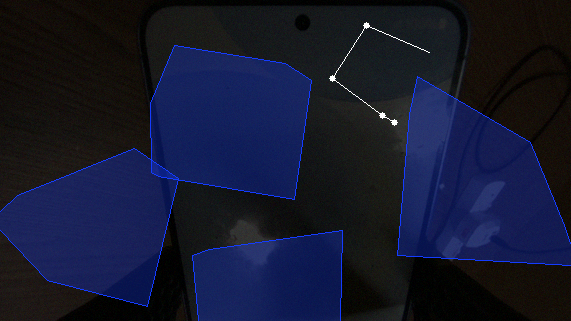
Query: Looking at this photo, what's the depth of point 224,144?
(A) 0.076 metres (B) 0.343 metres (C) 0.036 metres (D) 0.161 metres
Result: A
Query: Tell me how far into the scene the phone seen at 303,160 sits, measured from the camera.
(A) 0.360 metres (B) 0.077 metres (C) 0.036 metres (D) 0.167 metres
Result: B
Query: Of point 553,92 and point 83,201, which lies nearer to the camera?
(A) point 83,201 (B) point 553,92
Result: A
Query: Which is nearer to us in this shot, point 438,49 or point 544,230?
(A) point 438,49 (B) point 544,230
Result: A
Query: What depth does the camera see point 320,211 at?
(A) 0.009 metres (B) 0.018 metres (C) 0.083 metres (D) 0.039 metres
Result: C
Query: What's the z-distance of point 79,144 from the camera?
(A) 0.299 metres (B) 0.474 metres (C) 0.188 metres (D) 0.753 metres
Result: C
